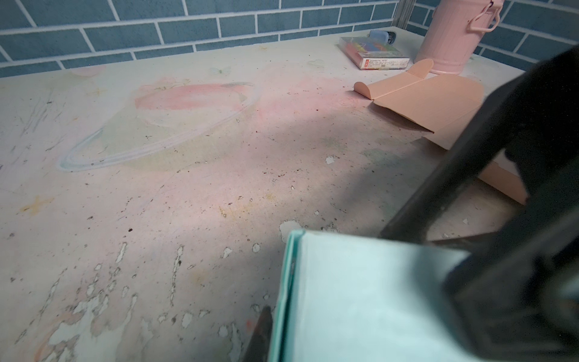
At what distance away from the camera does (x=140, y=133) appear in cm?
26.1

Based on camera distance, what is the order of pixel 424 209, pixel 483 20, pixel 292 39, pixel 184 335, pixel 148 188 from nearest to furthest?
1. pixel 424 209
2. pixel 184 335
3. pixel 148 188
4. pixel 483 20
5. pixel 292 39

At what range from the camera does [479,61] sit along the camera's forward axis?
1.503 feet

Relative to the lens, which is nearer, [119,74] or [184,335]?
[184,335]

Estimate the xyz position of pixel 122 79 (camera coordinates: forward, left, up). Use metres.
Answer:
(0.354, 0.278, 0.193)

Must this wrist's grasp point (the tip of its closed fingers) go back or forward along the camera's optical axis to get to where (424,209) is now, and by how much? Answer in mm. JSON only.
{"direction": "back", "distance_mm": 21}

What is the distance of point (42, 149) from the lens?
9.35 inches

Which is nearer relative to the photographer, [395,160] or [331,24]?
[395,160]

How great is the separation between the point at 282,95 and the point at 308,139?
0.118 m

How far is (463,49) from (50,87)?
0.712 m

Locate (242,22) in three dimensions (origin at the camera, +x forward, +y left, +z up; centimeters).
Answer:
(48.2, 9.3, 38.9)

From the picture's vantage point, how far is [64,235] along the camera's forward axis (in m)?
0.170

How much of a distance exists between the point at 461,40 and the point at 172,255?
0.546m

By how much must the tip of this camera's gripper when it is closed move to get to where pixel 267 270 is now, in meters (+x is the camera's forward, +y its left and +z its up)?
(0.061, 0.011, -0.001)

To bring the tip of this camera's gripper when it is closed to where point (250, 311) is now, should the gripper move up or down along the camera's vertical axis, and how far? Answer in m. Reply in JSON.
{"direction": "down", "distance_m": 0.021}

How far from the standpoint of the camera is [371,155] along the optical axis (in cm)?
24.3

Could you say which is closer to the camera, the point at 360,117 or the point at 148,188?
the point at 148,188

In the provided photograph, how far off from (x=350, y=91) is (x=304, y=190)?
0.765ft

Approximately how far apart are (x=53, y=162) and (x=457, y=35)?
62.3 centimetres

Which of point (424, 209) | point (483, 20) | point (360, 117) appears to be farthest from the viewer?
point (483, 20)

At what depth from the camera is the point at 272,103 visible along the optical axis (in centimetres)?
31.4

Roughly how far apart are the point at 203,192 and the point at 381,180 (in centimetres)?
18.6

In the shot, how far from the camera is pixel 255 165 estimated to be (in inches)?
8.95

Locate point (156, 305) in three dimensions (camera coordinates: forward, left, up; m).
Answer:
(0.139, 0.086, -0.069)

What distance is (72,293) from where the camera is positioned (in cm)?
14.3

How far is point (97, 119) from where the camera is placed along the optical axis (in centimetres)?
27.8

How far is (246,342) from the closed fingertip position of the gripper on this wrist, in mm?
52
